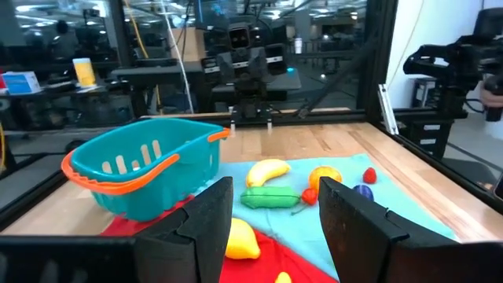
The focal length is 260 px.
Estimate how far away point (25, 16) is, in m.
2.822
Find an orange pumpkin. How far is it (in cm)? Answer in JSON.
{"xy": [327, 170], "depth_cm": 41.3}
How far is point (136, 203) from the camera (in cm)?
32.8
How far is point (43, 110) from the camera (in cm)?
334.0
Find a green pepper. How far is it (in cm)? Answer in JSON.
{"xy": [259, 196], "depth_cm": 37.6}
